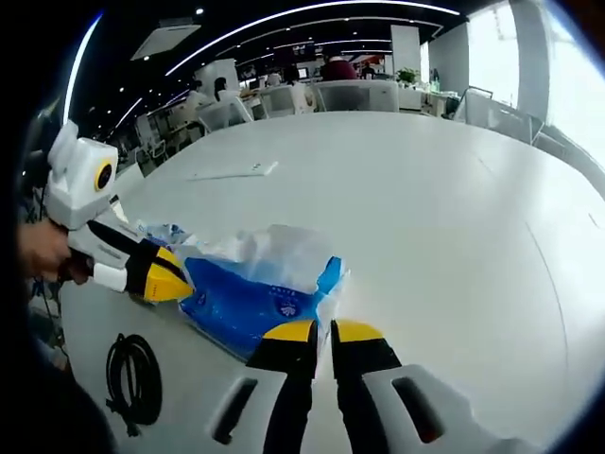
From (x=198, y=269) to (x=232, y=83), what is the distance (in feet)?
15.45

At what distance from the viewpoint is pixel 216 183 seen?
1.294 feet

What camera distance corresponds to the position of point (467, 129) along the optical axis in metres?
0.60

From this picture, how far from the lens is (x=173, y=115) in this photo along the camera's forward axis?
3146mm

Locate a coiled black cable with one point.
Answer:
[133,374]

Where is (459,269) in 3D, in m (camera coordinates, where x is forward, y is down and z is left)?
(0.179, 0.043, -0.155)

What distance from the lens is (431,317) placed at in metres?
0.15

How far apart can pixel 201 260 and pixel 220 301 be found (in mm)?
40

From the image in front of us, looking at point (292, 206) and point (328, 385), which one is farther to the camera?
point (292, 206)

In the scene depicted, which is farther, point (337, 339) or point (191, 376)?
point (191, 376)

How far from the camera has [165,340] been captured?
0.15 meters

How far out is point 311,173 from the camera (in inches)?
14.20

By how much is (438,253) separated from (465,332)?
0.10 meters

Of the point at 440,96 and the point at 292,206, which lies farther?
the point at 440,96

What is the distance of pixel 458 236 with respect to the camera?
0.21 meters

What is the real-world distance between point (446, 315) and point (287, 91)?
8.600 feet

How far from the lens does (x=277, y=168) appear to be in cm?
39.6

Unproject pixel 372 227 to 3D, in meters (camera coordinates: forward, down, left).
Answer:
(0.241, -0.004, -0.066)
